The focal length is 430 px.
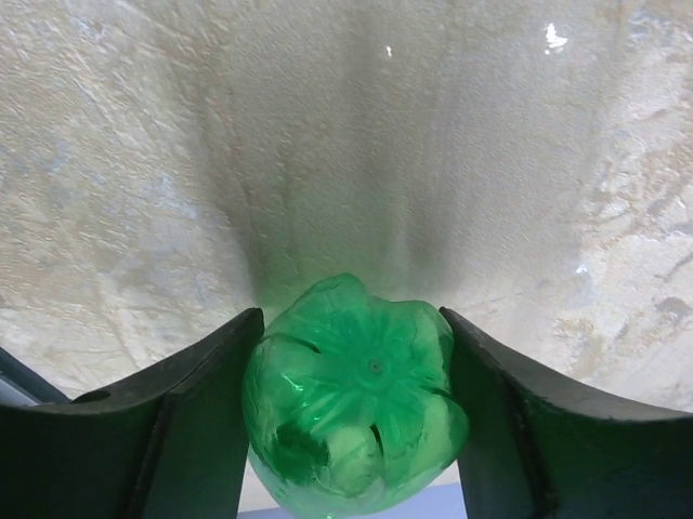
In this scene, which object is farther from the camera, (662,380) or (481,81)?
(662,380)

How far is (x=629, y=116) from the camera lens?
0.12 meters

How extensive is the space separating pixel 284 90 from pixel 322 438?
8.3 cm

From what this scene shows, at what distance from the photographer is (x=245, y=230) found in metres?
0.13

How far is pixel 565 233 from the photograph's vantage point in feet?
0.48

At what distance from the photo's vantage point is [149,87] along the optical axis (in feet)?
0.32

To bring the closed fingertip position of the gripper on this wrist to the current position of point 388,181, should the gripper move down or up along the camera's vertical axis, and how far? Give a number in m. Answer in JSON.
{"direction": "up", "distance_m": 0.042}

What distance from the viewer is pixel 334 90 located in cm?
10.3

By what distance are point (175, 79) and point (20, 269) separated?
0.09m

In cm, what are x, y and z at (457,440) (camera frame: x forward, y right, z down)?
(10.8, 2.6, 4.4)

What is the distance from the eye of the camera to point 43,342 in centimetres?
16.2

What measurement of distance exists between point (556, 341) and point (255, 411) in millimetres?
146

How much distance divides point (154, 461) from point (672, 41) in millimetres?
143

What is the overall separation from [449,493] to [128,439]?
36.6 centimetres

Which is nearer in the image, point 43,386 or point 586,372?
point 43,386

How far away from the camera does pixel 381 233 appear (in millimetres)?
137

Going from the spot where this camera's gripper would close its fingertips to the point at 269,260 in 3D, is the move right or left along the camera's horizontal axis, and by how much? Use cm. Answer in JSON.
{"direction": "left", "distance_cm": 2.7}

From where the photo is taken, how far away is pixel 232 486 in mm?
109

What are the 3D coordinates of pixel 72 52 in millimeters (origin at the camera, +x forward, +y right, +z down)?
(91, -61, -46)

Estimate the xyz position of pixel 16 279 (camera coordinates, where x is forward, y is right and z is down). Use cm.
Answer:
(13.7, -11.0, 0.4)

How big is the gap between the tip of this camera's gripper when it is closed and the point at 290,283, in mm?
24

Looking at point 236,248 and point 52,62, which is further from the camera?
point 236,248

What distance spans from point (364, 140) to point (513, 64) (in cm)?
4.1

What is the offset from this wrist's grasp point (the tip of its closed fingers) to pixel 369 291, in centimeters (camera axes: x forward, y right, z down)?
(0.8, 0.7, -0.9)

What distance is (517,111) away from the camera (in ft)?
0.36

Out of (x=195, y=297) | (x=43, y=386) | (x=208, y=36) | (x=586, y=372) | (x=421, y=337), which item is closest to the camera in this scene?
(x=208, y=36)

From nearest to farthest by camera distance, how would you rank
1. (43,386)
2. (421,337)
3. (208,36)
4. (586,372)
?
(208,36), (421,337), (43,386), (586,372)
